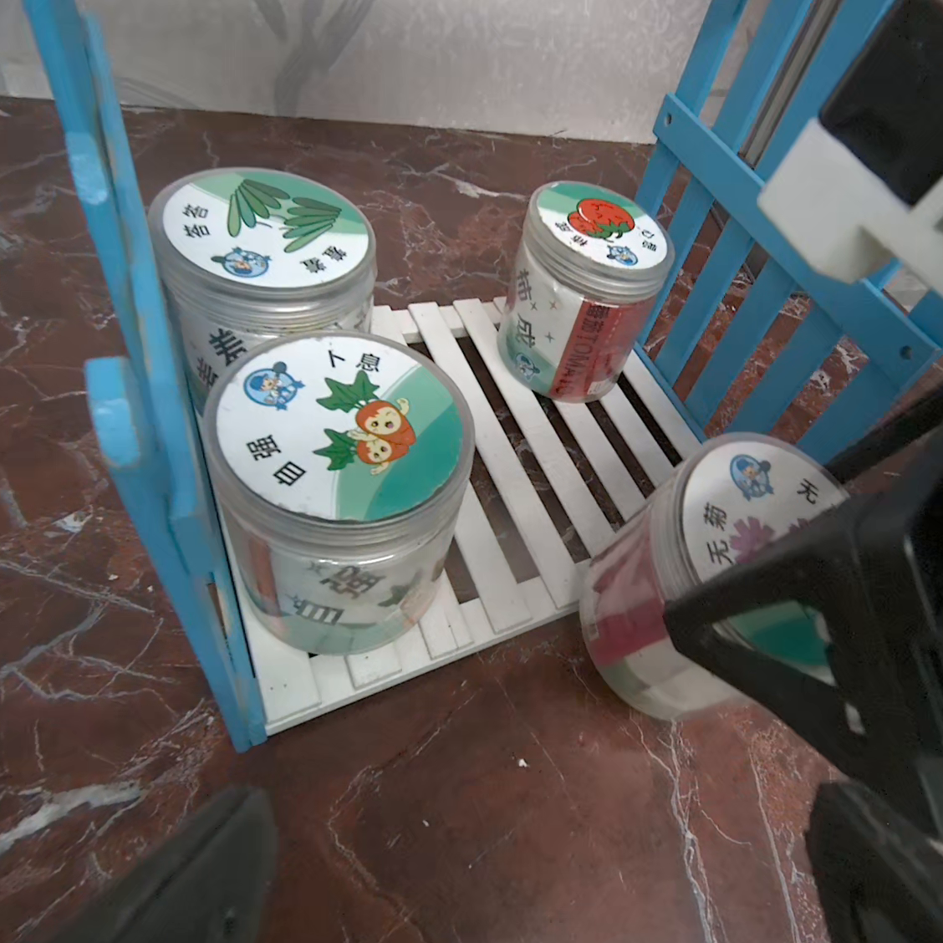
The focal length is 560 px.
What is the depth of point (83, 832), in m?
0.19
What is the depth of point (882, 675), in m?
0.11
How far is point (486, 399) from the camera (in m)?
0.35
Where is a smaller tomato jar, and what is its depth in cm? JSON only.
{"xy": [595, 249], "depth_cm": 28.9}
